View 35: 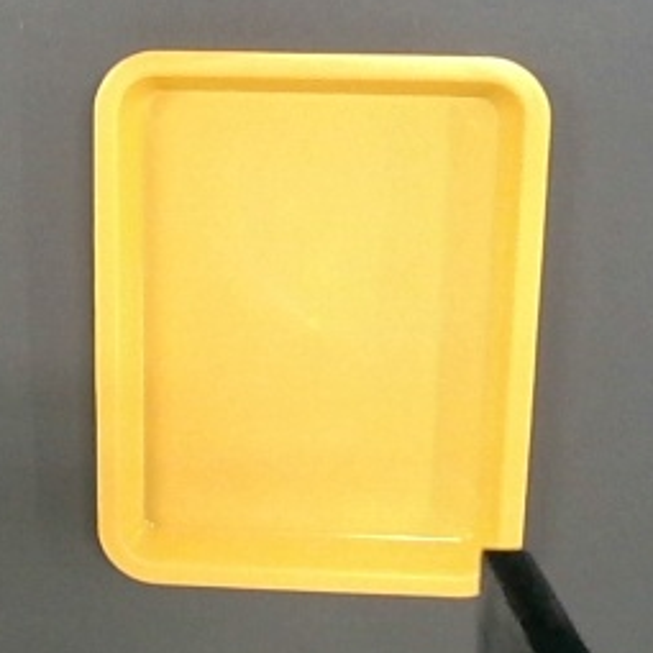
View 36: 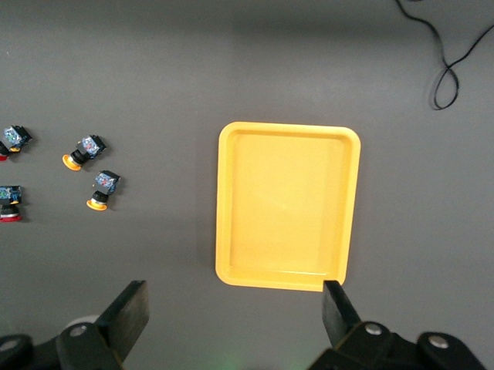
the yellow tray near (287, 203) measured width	26.7 cm
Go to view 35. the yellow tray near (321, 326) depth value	62.8 cm
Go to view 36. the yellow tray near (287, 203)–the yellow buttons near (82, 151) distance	42.8 cm
